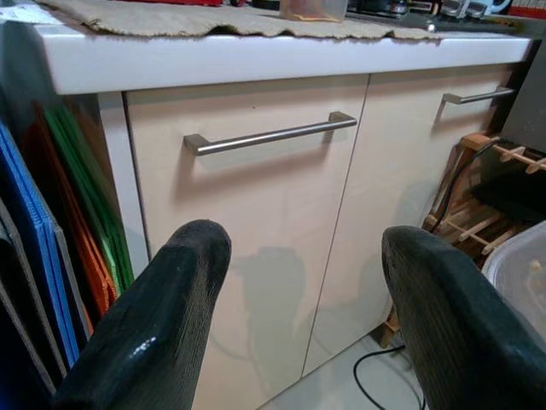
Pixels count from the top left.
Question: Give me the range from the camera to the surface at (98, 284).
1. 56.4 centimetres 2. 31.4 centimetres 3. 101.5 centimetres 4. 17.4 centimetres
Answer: 2. 31.4 centimetres

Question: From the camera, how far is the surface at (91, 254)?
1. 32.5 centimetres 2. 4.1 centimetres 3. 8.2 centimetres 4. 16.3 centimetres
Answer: 1. 32.5 centimetres

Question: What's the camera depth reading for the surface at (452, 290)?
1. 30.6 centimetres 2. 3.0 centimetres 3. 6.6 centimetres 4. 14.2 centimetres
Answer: 3. 6.6 centimetres

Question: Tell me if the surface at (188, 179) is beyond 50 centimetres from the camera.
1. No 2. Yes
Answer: 1. No

